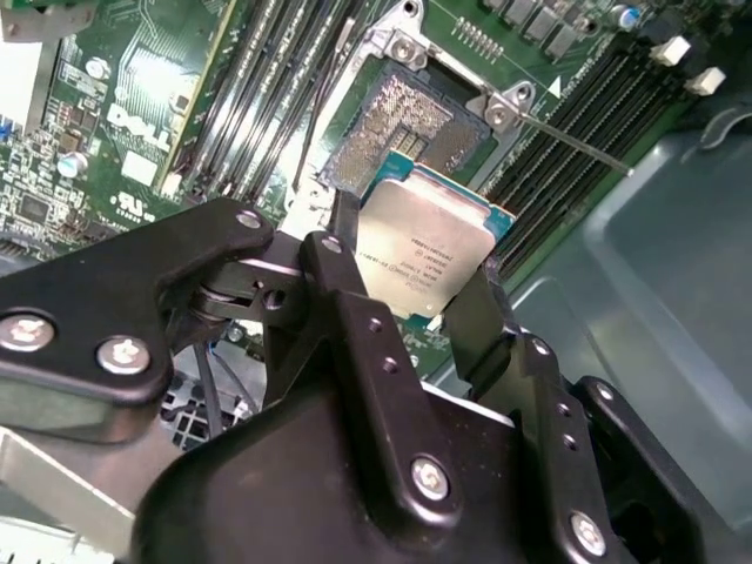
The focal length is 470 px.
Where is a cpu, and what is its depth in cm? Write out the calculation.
Location: (428, 247)
Edges: (358, 211), (471, 274)
Apparent size = sqrt((471 - 358)**2 + (274 - 211)**2) = 129 px
Physical size ~ 4.2 cm
Depth = focal length * physical size / apparent size = 470 * 4.2 / 129 = 15.3 cm
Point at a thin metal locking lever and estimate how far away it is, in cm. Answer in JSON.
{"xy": [576, 148], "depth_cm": 19.8}
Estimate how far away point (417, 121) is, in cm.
19.2
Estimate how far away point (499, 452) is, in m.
0.08
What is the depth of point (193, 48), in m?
0.18
